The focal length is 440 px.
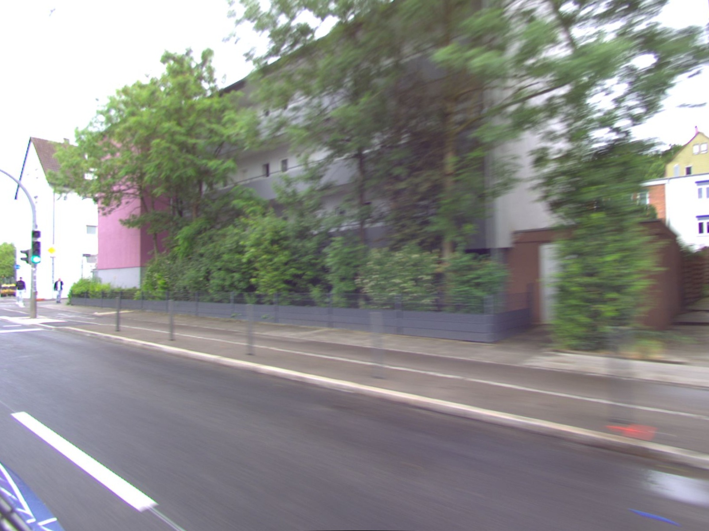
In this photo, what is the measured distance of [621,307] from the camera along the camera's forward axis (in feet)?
26.3

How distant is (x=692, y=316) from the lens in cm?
1212

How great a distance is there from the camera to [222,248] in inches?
655

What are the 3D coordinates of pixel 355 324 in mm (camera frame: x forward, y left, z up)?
(12376, -38, -1604)

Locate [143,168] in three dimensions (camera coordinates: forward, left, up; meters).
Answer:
(17.94, 8.50, 3.81)

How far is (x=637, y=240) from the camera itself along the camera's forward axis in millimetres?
7885

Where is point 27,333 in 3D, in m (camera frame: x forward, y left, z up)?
(13.11, 9.58, -1.95)

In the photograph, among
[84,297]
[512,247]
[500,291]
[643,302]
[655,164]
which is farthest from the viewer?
[84,297]

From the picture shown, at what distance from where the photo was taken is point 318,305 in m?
15.9

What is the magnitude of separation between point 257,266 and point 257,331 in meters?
2.73

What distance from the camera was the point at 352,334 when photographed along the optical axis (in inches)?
476

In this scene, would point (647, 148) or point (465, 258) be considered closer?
point (647, 148)

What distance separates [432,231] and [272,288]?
6.62 meters

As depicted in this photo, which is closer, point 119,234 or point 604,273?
point 604,273

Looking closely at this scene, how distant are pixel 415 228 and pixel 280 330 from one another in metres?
5.13

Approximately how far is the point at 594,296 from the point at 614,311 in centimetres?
44

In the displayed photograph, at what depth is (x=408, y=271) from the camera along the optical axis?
11.5 meters

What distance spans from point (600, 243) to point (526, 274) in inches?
158

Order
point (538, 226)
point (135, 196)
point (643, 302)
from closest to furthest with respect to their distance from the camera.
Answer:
point (643, 302) → point (538, 226) → point (135, 196)

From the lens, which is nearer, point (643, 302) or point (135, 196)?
point (643, 302)

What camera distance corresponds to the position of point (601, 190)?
27.2 feet

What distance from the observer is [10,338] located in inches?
467

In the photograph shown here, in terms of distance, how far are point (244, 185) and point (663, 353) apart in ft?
57.2
